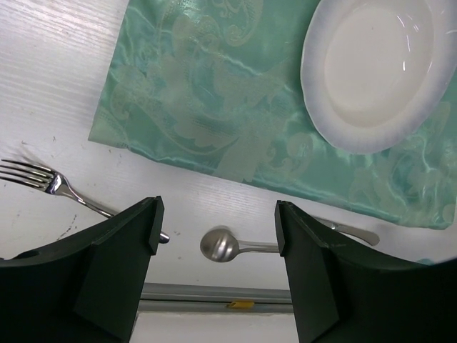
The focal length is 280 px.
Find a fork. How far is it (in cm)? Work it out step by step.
Position in the image: (40, 178)
Endpoints: (55, 195), (62, 174)
Span in the image = √((62 - 55)² + (195 - 174)²) = 22 px
True span ≈ 2.4 cm
Depth = focal length × true span / span in the image = 280 × 2.4 / 22 = 30.5 cm
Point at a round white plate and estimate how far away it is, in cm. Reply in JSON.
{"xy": [380, 57], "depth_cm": 32.6}
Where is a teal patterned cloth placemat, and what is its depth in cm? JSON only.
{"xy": [202, 96], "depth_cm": 29.0}
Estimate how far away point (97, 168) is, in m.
0.294
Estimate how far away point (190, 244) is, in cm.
36.9
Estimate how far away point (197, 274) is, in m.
0.394
